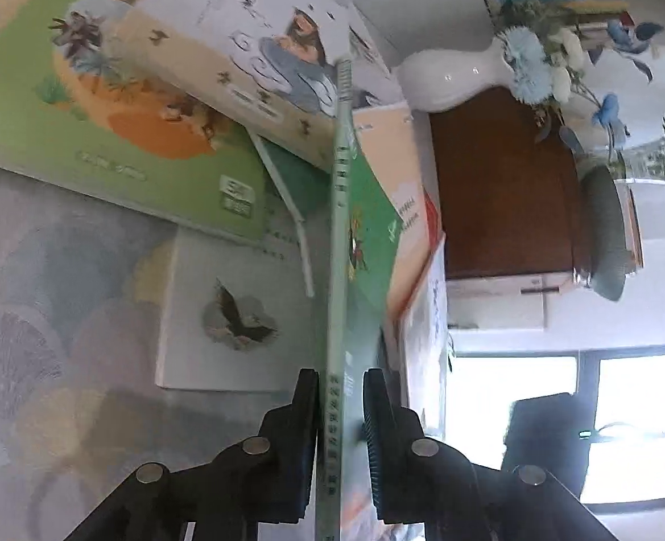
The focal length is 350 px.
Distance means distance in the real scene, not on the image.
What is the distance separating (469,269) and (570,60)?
0.371m

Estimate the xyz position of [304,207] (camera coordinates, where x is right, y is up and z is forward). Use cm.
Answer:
(-1.7, 3.8, 20.7)

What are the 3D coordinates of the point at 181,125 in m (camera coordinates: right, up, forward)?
(-0.074, 0.071, 0.150)

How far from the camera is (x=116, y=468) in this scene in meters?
0.115

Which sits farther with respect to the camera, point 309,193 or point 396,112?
point 396,112

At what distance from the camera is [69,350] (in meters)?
0.110

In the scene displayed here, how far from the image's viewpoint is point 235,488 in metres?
0.062

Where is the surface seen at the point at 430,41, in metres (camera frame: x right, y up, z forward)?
(0.153, 0.369, 0.460)

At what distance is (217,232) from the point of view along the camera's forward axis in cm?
16.7

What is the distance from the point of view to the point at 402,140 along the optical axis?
1.046ft

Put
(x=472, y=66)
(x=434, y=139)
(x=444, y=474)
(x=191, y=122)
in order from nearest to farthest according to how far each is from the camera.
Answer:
(x=444, y=474) < (x=191, y=122) < (x=472, y=66) < (x=434, y=139)

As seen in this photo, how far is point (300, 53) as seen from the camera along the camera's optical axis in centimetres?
20.8

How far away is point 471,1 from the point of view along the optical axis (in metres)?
0.359

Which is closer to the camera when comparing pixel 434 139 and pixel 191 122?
pixel 191 122

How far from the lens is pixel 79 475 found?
9.9cm

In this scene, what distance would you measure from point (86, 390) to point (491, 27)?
62.3 cm

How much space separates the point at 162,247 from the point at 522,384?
1995 millimetres

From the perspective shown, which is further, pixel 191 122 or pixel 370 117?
pixel 370 117

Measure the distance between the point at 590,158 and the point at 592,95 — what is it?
0.589ft

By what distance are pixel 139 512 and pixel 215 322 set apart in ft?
0.404

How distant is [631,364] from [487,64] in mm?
1782

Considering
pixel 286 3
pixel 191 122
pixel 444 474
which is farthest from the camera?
pixel 286 3

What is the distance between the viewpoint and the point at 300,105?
0.195 metres
